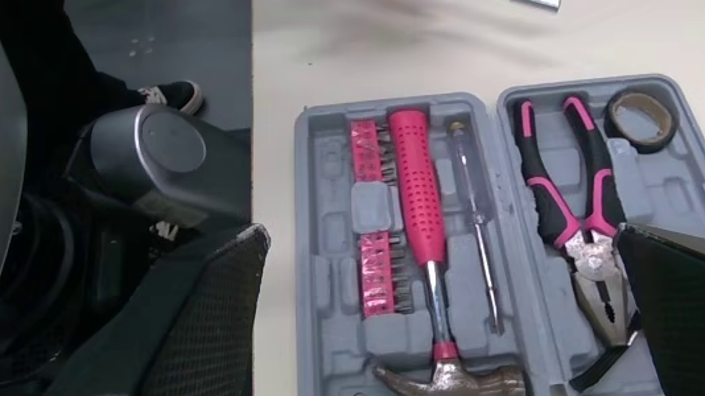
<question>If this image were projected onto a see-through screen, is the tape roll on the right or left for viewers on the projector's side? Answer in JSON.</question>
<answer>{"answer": "right"}</answer>
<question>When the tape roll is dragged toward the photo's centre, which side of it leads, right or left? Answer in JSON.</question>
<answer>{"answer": "left"}</answer>
